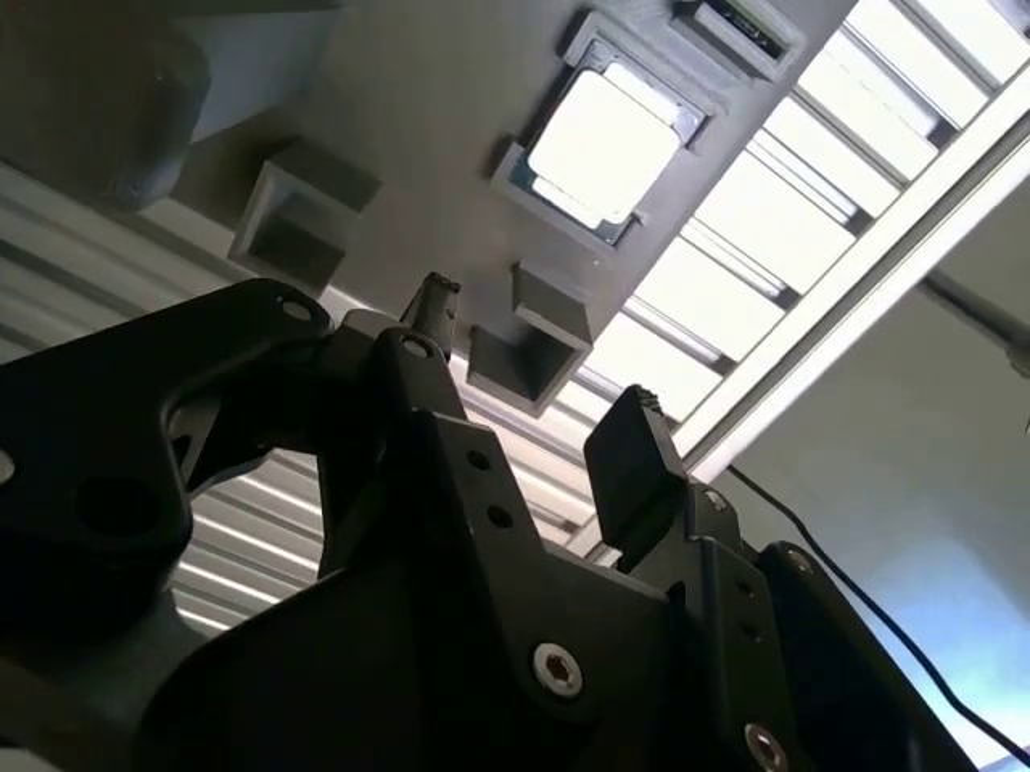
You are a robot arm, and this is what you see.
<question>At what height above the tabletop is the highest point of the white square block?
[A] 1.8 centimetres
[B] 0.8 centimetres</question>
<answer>A</answer>
